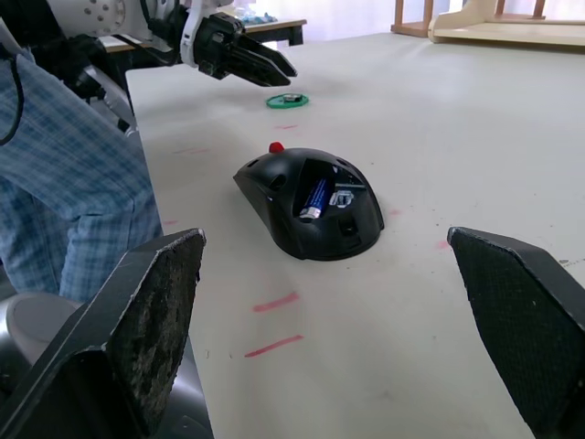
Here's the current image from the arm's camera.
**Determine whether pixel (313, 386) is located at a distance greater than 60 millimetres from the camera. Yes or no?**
yes

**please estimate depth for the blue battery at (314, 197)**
About 196 millimetres from the camera.

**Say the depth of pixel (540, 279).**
Estimated at 67 millimetres.

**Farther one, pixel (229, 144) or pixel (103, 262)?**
Pixel (103, 262) is further away.

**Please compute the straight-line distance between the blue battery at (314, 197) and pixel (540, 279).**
Somewhere around 136 millimetres.

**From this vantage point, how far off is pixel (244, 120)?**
The depth is 381 millimetres.

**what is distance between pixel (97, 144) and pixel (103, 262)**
Close to 237 millimetres.

